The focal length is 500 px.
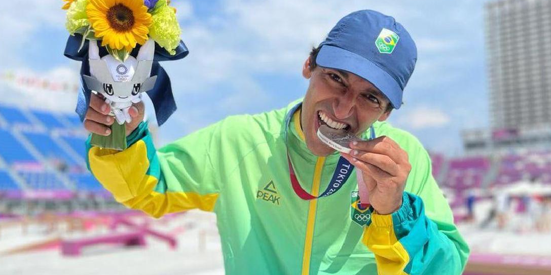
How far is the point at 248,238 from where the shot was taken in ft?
6.14

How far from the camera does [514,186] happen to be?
2222 centimetres

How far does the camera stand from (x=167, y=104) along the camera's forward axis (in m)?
1.65

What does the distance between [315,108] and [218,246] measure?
1356cm

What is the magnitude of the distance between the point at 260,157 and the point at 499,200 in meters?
19.4

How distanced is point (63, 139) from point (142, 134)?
143 feet

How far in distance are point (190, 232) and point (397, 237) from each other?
796 inches

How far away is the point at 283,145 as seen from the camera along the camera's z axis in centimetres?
189

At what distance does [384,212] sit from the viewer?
1.42m

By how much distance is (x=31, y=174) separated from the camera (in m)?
35.8

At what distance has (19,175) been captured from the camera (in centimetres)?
3509

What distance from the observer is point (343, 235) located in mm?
1789

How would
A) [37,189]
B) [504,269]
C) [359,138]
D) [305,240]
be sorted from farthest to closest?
[37,189], [504,269], [305,240], [359,138]

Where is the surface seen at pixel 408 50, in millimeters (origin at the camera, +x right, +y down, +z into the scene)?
(413, -268, 1554)

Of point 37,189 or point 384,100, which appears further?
point 37,189

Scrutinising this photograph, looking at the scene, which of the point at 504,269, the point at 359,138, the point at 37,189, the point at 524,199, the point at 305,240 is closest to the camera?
the point at 359,138

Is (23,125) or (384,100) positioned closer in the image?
(384,100)

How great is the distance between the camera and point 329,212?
179 cm

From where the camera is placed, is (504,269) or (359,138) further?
(504,269)

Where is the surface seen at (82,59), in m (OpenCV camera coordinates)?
(-0.55, -0.22, 1.45)

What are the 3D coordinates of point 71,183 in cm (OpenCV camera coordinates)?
(-1504, 336, 3742)

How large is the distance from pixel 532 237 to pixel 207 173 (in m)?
15.9

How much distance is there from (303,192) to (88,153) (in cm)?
74
